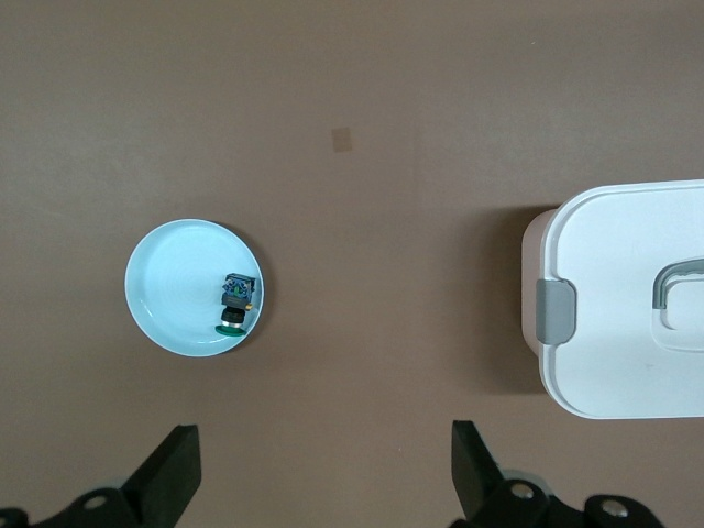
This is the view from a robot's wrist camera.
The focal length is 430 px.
**Up or down in the image to point at the white lidded box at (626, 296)? Reply in plain English.**
Direction: up.

**What advance is still needed to bring the fingertips level with the small blue-bodied switch? Reply in plain English.**
Roughly 38.3 cm ahead of the tips.

**What direction, left or right, puts the gripper in line with the white lidded box? Reply in plain English.**
Right, I think.

